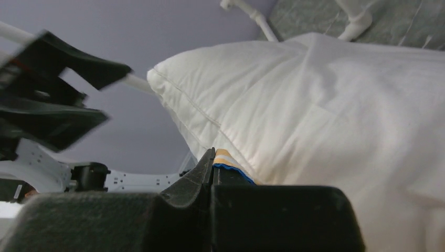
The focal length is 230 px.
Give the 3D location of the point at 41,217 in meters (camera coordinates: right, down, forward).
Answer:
(-0.025, 0.013, 0.031)

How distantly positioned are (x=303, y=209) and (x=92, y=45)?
2.643 feet

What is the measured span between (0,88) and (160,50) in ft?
1.776

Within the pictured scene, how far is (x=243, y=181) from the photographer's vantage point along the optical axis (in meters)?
0.089

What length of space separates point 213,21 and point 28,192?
92.6 centimetres

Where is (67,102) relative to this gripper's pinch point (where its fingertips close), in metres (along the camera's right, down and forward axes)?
(-0.218, -0.051, 0.168)

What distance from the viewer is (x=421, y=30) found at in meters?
0.409

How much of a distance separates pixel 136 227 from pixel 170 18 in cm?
78.5

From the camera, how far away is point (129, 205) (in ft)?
0.105

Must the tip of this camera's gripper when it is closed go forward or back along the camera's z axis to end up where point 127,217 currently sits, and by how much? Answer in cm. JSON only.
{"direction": "back", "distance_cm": 11.8}

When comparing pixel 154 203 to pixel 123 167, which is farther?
pixel 123 167

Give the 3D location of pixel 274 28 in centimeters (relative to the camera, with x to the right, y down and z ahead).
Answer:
(16.0, -31.5, 74.6)

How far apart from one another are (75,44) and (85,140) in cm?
32.9

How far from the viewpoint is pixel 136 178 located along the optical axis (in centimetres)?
59.3

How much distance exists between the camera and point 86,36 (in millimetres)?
661

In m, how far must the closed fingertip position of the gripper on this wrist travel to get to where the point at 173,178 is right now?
0.522

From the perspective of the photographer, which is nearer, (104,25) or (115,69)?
(115,69)

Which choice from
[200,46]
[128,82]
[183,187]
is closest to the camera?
[183,187]

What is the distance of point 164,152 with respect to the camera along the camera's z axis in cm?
94.7

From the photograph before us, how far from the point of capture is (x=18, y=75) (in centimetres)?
27.3

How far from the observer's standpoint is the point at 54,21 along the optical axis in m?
0.621

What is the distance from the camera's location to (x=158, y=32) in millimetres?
722

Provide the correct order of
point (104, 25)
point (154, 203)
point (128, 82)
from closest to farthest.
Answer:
point (154, 203) → point (128, 82) → point (104, 25)

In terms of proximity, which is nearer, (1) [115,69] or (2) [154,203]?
(2) [154,203]

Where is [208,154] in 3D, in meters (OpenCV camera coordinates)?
(-0.011, 0.017, 0.129)

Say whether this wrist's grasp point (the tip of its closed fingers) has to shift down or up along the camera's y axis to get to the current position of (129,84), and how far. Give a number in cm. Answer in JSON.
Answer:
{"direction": "up", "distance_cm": 10.6}

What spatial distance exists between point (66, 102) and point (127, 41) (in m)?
0.458
